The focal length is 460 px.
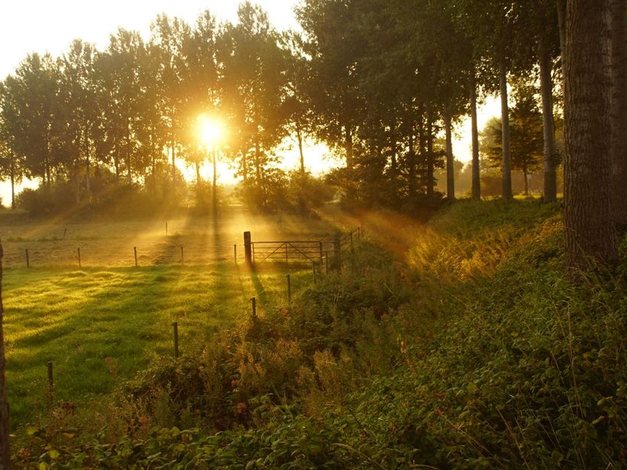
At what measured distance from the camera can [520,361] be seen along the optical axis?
4077 millimetres

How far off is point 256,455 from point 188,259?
20975 millimetres

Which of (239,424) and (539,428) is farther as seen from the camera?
(239,424)

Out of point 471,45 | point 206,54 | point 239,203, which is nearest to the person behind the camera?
point 471,45

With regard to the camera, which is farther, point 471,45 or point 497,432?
point 471,45

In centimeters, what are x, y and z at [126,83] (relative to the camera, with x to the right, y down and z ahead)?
(-2143, -1738, 5041)

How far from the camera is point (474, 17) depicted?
54.8 feet

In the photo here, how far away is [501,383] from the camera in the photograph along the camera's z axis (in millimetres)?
3883

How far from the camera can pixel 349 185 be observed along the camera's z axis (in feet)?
109

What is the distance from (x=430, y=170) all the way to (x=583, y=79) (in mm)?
22793

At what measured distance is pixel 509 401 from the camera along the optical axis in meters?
3.64

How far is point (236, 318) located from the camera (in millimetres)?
11005

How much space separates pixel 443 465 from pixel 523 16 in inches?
666

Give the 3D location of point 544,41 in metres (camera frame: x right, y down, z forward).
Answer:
(7.83, -6.61, 16.26)

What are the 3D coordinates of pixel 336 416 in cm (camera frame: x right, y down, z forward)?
(21, 174, 439)

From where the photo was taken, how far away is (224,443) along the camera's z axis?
13.0 ft

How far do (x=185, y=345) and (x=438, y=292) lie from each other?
16.9ft

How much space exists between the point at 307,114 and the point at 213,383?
4042cm

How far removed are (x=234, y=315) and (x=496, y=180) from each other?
49.4 meters

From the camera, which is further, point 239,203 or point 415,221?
point 239,203

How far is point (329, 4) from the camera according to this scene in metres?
35.3

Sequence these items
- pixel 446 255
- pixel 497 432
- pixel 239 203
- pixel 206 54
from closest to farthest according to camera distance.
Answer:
pixel 497 432, pixel 446 255, pixel 206 54, pixel 239 203

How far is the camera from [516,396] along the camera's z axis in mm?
3582
